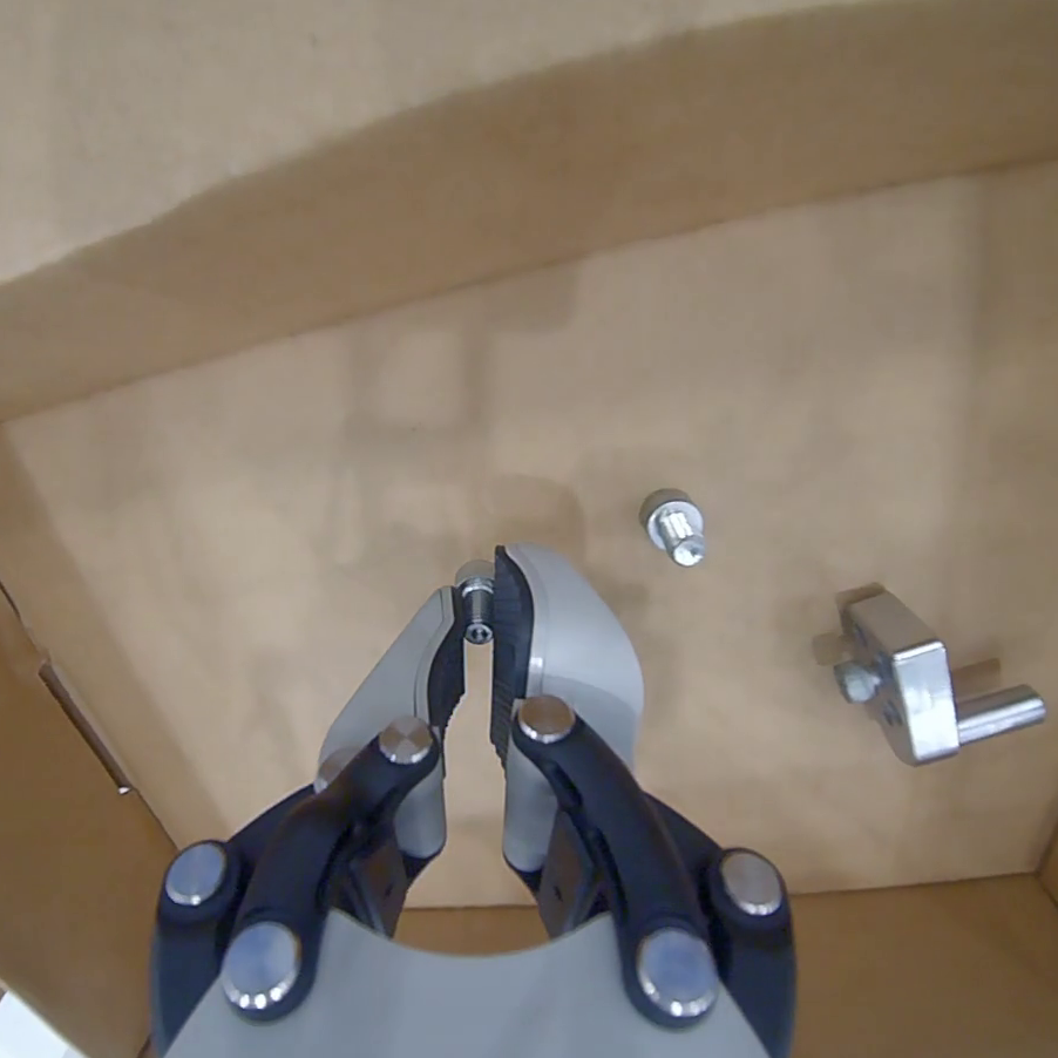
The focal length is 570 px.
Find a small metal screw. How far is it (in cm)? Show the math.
Position in the image: (671, 520)
Edges: (651, 540), (701, 515)
Size in pixels = √((701 − 651)² + (540 − 515)²) = 56 px
Actual size ≈ 1.2 cm
Distance = focal length × actual size / size in pixels = 570 × 1.2 / 56 = 12.2 cm
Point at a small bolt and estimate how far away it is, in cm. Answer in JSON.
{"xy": [859, 683], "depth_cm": 13.0}
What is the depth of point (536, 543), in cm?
13.6
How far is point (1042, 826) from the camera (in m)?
0.158
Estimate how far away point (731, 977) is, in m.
0.060
